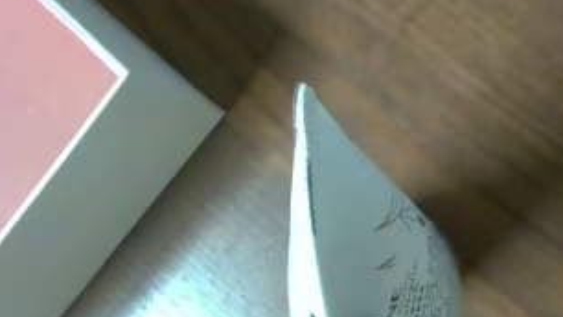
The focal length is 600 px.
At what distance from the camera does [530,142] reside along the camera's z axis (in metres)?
0.256

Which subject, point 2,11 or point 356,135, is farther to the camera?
point 2,11

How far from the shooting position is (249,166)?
288 mm

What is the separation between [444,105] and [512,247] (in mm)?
70

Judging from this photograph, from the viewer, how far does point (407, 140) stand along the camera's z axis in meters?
0.270

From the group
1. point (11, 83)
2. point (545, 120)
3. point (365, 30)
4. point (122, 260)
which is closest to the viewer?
point (545, 120)

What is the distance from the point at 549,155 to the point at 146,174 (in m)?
0.178

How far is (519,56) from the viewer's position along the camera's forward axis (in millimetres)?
260

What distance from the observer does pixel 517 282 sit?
9.92 inches

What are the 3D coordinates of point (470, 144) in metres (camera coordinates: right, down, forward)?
(0.085, -0.006, 0.262)

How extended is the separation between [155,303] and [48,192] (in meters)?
0.097

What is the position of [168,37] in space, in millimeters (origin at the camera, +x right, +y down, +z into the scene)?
(-55, -60, 305)

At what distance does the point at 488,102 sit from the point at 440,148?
3.0 centimetres

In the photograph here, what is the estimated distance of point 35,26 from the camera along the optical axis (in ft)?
1.061

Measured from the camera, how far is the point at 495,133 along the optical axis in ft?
0.852

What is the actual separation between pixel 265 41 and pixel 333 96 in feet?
0.144

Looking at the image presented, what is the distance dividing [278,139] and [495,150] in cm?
10.0

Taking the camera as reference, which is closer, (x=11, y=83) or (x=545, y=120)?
(x=545, y=120)

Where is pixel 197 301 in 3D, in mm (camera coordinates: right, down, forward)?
(-39, 67, 288)

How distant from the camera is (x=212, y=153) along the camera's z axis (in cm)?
29.3

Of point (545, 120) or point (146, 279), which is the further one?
point (146, 279)

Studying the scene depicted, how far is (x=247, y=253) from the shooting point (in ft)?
0.932

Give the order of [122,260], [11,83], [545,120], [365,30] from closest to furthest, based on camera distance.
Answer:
1. [545,120]
2. [365,30]
3. [122,260]
4. [11,83]
